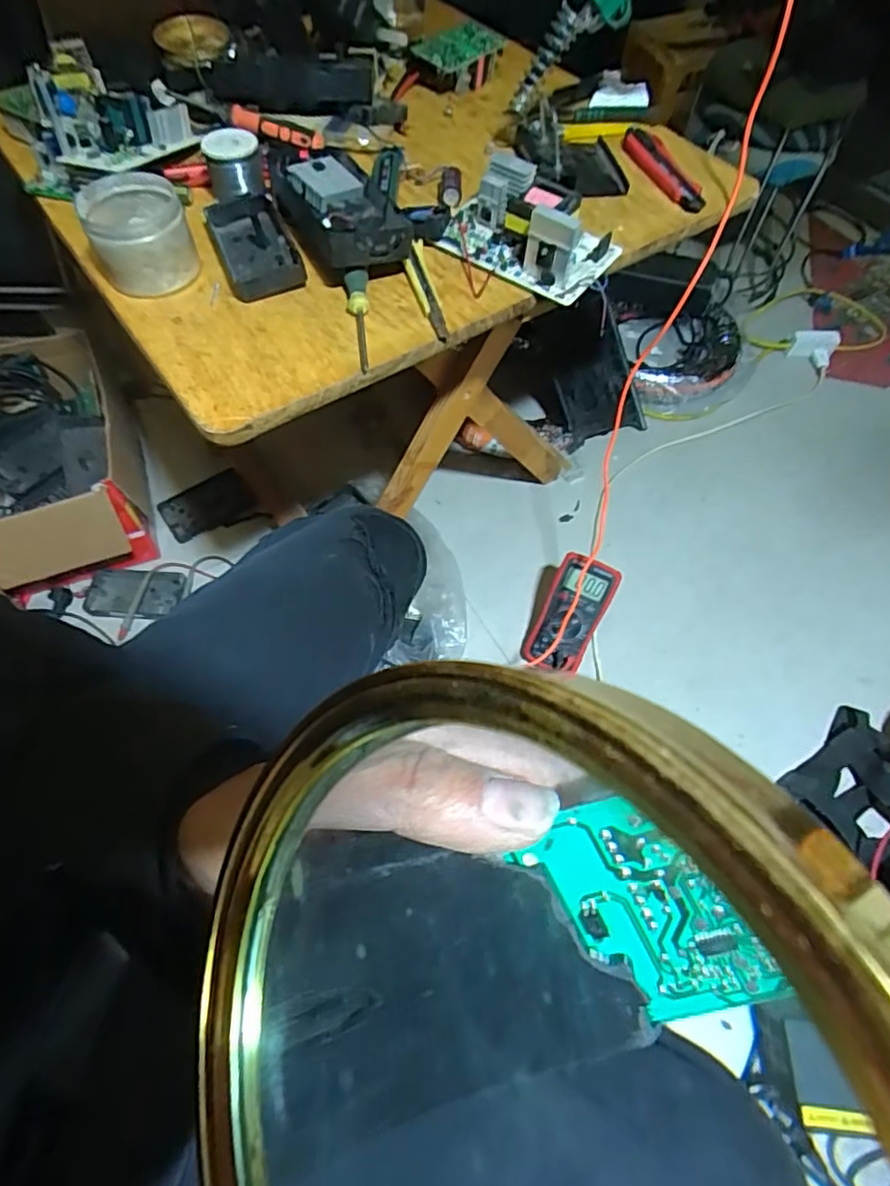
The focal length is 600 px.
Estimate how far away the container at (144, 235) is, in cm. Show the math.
Opposite edges: (117, 174), (161, 297)
Real span across the view ≈ 11.6 cm
Apparent span = √((161 - 117)² + (297 - 174)²) = 131 px
Distance from the camera = focal length · real span / apparent span = 600 · 11.6 / 131 = 53.1 cm
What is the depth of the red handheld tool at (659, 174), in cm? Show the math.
Opposite edges: (627, 128), (700, 212)
Real span across the view ≈ 12.2 cm
Apparent span = √((700 - 627)² + (212 - 128)²) = 111 px
Distance from the camera = focal length · real span / apparent span = 600 · 12.2 / 111 = 65.9 cm
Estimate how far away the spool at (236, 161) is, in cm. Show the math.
Opposite edges: (223, 128), (241, 198)
Real span across the view ≈ 7.1 cm
Apparent span = √((241 - 223)² + (198 - 128)²) = 72 px
Distance from the camera = focal length · real span / apparent span = 600 · 7.1 / 72 = 59.2 cm
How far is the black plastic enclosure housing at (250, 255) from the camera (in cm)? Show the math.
Opposite edges: (235, 200), (275, 296)
Real span across the view ≈ 9.8 cm
Apparent span = √((275 - 235)² + (296 - 200)²) = 104 px
Distance from the camera = focal length · real span / apparent span = 600 · 9.8 / 104 = 56.5 cm
